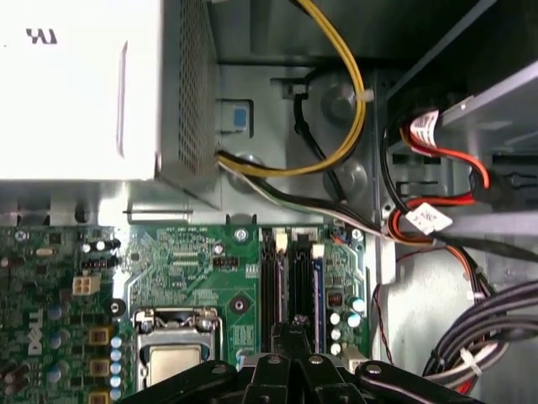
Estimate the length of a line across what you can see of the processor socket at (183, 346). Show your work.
True span ≈ 4.9 cm
Opposite edges: (137, 349), (221, 345)
Apparent span = √((221 - 137)² + (349 - 345)²) = 84 px
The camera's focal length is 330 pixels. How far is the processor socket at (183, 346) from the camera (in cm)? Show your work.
Distance from the camera = focal length × true span / apparent span = 330 × 4.9 / 84 = 19.3 cm
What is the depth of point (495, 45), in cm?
12.4
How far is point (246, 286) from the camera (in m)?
0.206
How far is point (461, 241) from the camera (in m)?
0.148
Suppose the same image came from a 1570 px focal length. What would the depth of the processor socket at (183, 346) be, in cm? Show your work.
Distance from the camera = focal length × true span / apparent span = 1570 × 4.9 / 84 = 91.6 cm
